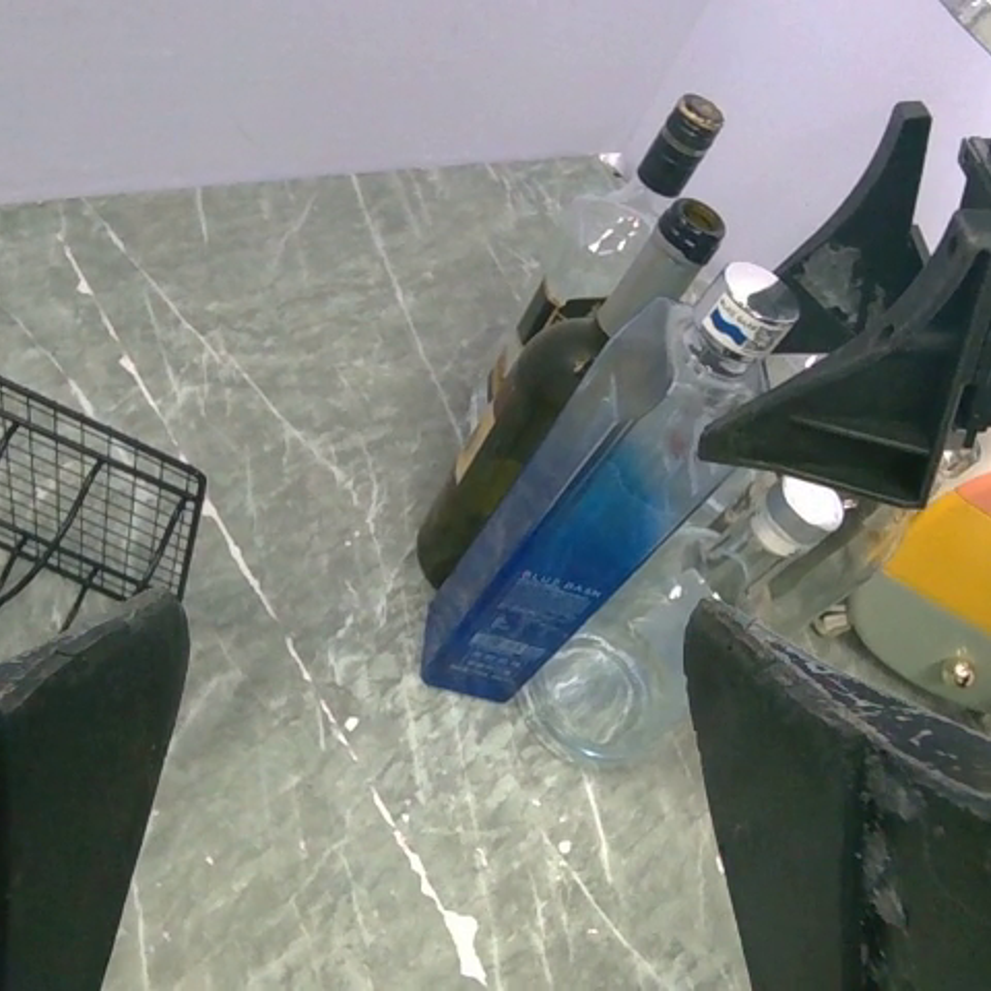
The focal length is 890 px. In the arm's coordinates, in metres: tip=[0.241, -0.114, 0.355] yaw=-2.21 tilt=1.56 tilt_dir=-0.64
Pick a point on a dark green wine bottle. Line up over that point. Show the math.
Dark green wine bottle: at (546, 372)
Spot straight below the gripper: (171, 975)
Error right in the picture: about 0.107 m
Error up in the picture: about 0.249 m
Picture right, in the arm's axes = (cos(yaw), sin(yaw)) = (cos(-2.21), sin(-2.21)) = (-0.597, -0.803)
Picture up, in the arm's axes = (-sin(yaw), cos(yaw)) = (0.803, -0.597)
Move = error right * picture right + error up * picture up = 0.107 * (-0.597, -0.803) + 0.249 * (0.803, -0.597) = (0.136, -0.235) m
Target = tip + move = (0.241, -0.114) + (0.136, -0.235) = (0.377, -0.349) m
Length of the move = sqrt(0.136^2 + (-0.235)^2) = 0.272 m
Already lined up (within 0.02 m)? 0.272 >= 0.02, so no
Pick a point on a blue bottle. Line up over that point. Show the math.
Blue bottle: at (614, 484)
Spot straight below the gripper: (171, 975)
Error right in the picture: about 0.126 m
Error up in the picture: about 0.169 m
Picture right, in the arm's axes = (cos(yaw), sin(yaw)) = (cos(-2.21), sin(-2.21)) = (-0.597, -0.803)
Picture up, in the arm's axes = (-sin(yaw), cos(yaw)) = (0.803, -0.597)
Move = error right * picture right + error up * picture up = 0.126 * (-0.597, -0.803) + 0.169 * (0.803, -0.597) = (0.060, -0.202) m
Target = tip + move = (0.241, -0.114) + (0.060, -0.202) = (0.301, -0.316) m
Length of the move = sqrt(0.060^2 + (-0.202)^2) = 0.211 m
Already lined up (within 0.02 m)? 0.211 >= 0.02, so no
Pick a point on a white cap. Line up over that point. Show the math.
White cap: at (752, 314)
Spot straight below the gripper: (171, 975)
Error right in the picture: about 0.131 m
Error up in the picture: about 0.177 m
Picture right, in the arm's axes = (cos(yaw), sin(yaw)) = (cos(-2.21), sin(-2.21)) = (-0.597, -0.803)
Picture up, in the arm's axes = (-sin(yaw), cos(yaw)) = (0.803, -0.597)
Move = error right * picture right + error up * picture up = 0.131 * (-0.597, -0.803) + 0.177 * (0.803, -0.597) = (0.064, -0.211) m
Target = tip + move = (0.241, -0.114) + (0.064, -0.211) = (0.305, -0.325) m
Length of the move = sqrt(0.064^2 + (-0.211)^2) = 0.220 m
Already lined up (within 0.02 m)? 0.220 >= 0.02, so no
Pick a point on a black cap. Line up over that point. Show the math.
Black cap: at (692, 124)
Spot straight below the gripper: (171, 975)
Error right in the picture: about 0.161 m
Error up in the picture: about 0.384 m
Picture right, in the arm's axes = (cos(yaw), sin(yaw)) = (cos(-2.21), sin(-2.21)) = (-0.597, -0.803)
Picture up, in the arm's axes = (-sin(yaw), cos(yaw)) = (0.803, -0.597)
Move = error right * picture right + error up * picture up = 0.161 * (-0.597, -0.803) + 0.384 * (0.803, -0.597) = (0.212, -0.359) m
Target = tip + move = (0.241, -0.114) + (0.212, -0.359) = (0.453, -0.473) m
Length of the move = sqrt(0.212^2 + (-0.359)^2) = 0.417 m
Already lined up (within 0.02 m)? 0.417 >= 0.02, so no
